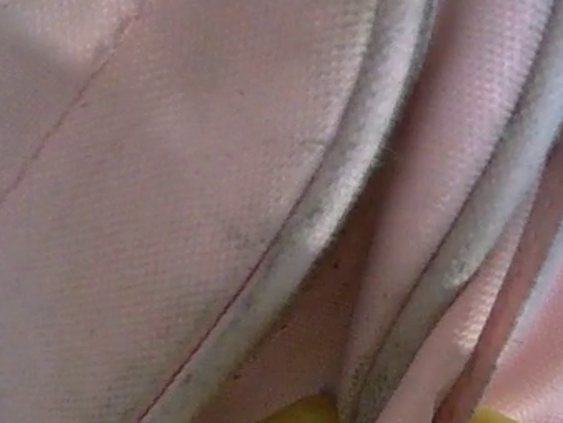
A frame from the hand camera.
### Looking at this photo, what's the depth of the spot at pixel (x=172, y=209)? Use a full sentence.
Along the camera's viewing axis, the spot at pixel (x=172, y=209) is 0.092 m out.

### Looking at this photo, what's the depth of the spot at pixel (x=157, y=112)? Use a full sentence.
Along the camera's viewing axis, the spot at pixel (x=157, y=112) is 0.093 m out.

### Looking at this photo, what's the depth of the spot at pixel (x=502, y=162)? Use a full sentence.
Along the camera's viewing axis, the spot at pixel (x=502, y=162) is 0.075 m out.

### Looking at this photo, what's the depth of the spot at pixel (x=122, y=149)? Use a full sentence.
Along the camera's viewing axis, the spot at pixel (x=122, y=149) is 0.095 m out.

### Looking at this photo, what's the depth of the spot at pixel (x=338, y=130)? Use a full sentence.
Along the camera's viewing axis, the spot at pixel (x=338, y=130) is 0.082 m out.

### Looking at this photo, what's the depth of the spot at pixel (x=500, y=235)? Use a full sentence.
Along the camera's viewing axis, the spot at pixel (x=500, y=235) is 0.078 m out.

